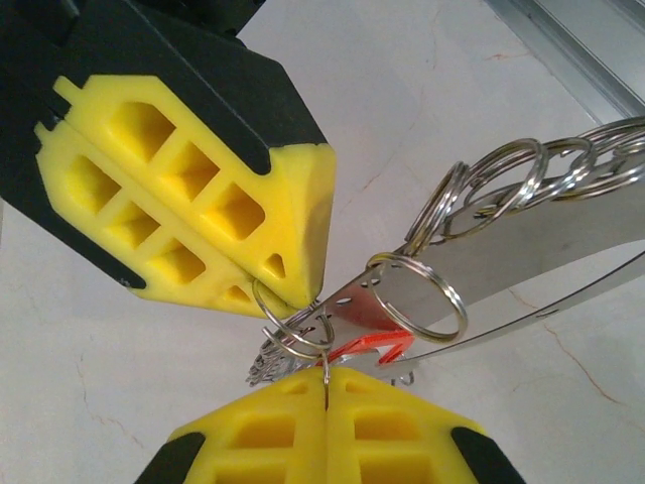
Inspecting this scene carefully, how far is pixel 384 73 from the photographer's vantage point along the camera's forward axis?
0.927 ft

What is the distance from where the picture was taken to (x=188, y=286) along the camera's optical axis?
9.0 cm

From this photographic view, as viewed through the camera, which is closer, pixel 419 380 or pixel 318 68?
pixel 419 380

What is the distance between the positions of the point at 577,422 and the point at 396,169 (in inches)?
6.50

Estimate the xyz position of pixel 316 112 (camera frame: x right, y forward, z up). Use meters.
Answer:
(-0.005, 0.310, 0.101)

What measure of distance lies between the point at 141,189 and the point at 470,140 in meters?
0.204

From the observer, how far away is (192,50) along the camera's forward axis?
71 millimetres

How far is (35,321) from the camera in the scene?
49.1 cm

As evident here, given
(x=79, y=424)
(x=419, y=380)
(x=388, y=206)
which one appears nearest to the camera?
(x=419, y=380)

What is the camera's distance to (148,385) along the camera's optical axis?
0.339 metres

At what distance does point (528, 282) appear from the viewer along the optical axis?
199 mm

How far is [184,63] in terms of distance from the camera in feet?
0.219

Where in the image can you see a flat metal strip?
[525, 252]

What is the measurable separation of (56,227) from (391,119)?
0.741ft

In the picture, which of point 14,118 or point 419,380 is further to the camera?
point 419,380

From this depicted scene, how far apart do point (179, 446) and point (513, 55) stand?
0.260 m

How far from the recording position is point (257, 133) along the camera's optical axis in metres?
0.072

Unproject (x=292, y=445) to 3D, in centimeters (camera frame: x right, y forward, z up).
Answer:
(-0.5, 6.3, -3.2)
